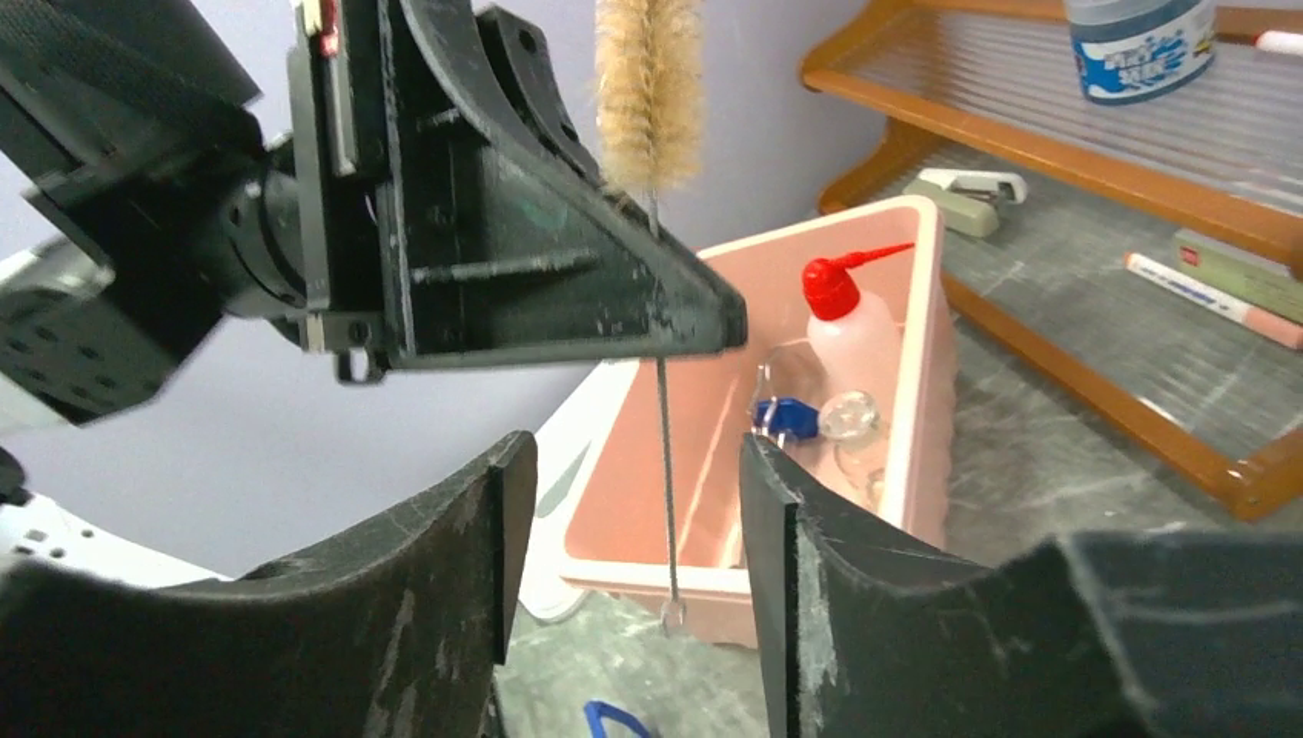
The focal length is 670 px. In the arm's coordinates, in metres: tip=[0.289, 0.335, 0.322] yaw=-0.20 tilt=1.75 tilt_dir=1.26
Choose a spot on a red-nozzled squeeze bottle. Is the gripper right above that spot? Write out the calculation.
Red-nozzled squeeze bottle: at (853, 331)
Where the gripper would land: below the image
Offset right in the image ≈ 0.040 m
Offset up in the image ≈ 0.263 m
Image right, in the arm's axes = (cos(yaw), sin(yaw)) = (cos(-0.20), sin(-0.20)) = (0.980, -0.199)
Image up, in the arm's axes = (-sin(yaw), cos(yaw)) = (0.199, 0.980)
Move = offset right × image right + offset up × image up = 0.040 × (0.980, -0.199) + 0.263 × (0.199, 0.980) = (0.092, 0.250) m
New position = tip + move = (0.289, 0.335) + (0.092, 0.250) = (0.381, 0.585) m
Distance to move = √(0.092² + 0.250²) = 0.266 m
Lined up (within 0.02 m)? 0.266 ≥ 0.02, so no
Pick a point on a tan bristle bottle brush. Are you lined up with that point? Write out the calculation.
Tan bristle bottle brush: at (649, 29)
Where the gripper would land: below the image
Offset right in the image ≈ 0.038 m
Offset up in the image ≈ 0.058 m
Image right, in the arm's axes = (cos(yaw), sin(yaw)) = (cos(-0.20), sin(-0.20)) = (0.980, -0.199)
Image up, in the arm's axes = (-sin(yaw), cos(yaw)) = (0.199, 0.980)
Move = offset right × image right + offset up × image up = 0.038 × (0.980, -0.199) + 0.058 × (0.199, 0.980) = (0.049, 0.049) m
New position = tip + move = (0.289, 0.335) + (0.049, 0.049) = (0.338, 0.384) m
Distance to move = √(0.049² + 0.049²) = 0.069 m
Lined up (within 0.02 m)? 0.069 ≥ 0.02, so no
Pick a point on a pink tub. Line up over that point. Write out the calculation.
Pink tub: at (707, 438)
Where the gripper would land: below the image
Offset right in the image ≈ -0.100 m
Offset up in the image ≈ 0.284 m
Image right, in the arm's axes = (cos(yaw), sin(yaw)) = (cos(-0.20), sin(-0.20)) = (0.980, -0.199)
Image up, in the arm's axes = (-sin(yaw), cos(yaw)) = (0.199, 0.980)
Move = offset right × image right + offset up × image up = -0.100 × (0.980, -0.199) + 0.284 × (0.199, 0.980) = (-0.041, 0.298) m
New position = tip + move = (0.289, 0.335) + (-0.041, 0.298) = (0.248, 0.633) m
Distance to move = √((-0.041)² + 0.298²) = 0.301 m
Already lined up (within 0.02 m)? 0.301 ≥ 0.02, so no
